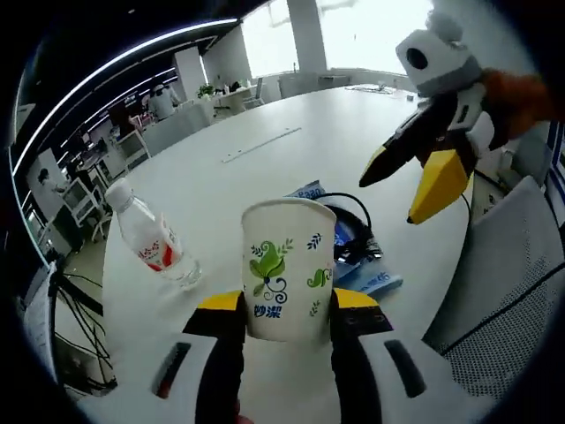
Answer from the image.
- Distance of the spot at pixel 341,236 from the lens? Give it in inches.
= 9.6
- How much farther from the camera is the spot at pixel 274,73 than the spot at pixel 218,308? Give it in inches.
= 119.4
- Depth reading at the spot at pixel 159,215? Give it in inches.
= 7.0
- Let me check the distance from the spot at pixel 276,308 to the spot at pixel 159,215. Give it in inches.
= 6.9
